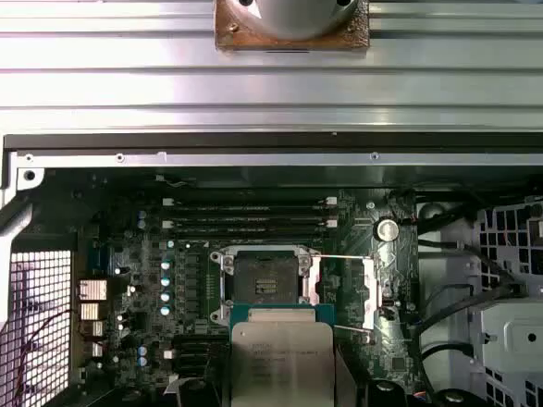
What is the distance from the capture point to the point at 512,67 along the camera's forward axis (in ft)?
1.27

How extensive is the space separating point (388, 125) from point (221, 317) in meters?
0.25

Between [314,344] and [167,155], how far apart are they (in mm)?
121

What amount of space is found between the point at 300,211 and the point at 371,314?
11.0cm

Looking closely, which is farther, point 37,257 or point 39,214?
point 37,257

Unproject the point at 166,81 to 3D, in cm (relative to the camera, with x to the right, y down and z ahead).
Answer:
(-10.6, -12.3, 37.3)

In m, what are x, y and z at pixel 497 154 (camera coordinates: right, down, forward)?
(0.123, -0.026, 0.203)

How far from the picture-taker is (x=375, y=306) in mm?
294

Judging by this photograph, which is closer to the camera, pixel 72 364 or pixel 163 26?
pixel 72 364

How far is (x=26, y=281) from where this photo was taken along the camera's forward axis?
24.0 centimetres

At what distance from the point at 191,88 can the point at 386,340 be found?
0.31 meters

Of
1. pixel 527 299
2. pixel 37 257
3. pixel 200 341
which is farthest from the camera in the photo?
pixel 200 341

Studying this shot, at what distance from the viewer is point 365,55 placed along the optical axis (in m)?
0.38

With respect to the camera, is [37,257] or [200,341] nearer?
[37,257]

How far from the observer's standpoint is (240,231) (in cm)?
34.2

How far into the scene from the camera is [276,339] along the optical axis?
5.96 inches

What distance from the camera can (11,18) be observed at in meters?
0.37

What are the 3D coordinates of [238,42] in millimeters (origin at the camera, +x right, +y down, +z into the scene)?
(-34, -163, 374)

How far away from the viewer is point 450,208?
36.7 cm

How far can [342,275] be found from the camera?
0.34m

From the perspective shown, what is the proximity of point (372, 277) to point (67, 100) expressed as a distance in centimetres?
33.8

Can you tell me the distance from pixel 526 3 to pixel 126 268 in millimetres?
488

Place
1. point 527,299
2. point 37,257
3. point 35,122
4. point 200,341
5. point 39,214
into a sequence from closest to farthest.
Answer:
1. point 39,214
2. point 37,257
3. point 527,299
4. point 200,341
5. point 35,122
